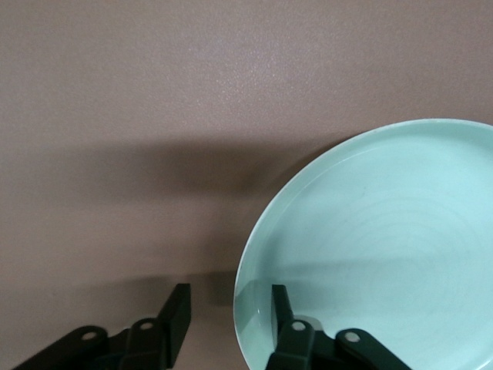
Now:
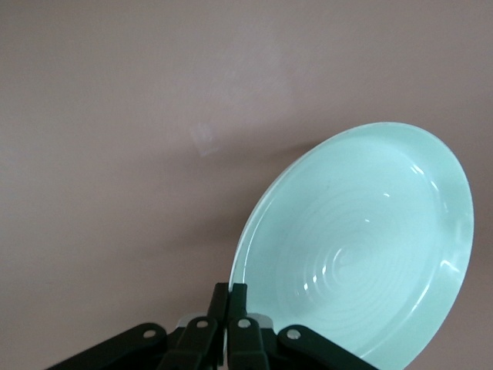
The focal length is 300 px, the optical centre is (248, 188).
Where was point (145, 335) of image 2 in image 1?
on the gripper
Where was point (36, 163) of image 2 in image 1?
out of view
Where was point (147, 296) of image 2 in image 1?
[137, 294]
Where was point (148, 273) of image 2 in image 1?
[149, 245]
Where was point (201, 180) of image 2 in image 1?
[313, 58]
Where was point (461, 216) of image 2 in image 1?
out of view
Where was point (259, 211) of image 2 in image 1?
moved
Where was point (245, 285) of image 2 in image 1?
on the gripper
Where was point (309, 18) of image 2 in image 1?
out of view
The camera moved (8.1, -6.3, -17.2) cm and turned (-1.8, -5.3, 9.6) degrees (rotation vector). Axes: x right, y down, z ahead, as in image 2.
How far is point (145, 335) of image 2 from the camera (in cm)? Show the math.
Match in image 1: it moves with the camera, so can't triangulate
Depth by eye: about 10.7 cm
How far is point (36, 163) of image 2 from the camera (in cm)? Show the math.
Match in image 1: out of view, so can't triangulate
Depth by eye: about 30.5 cm
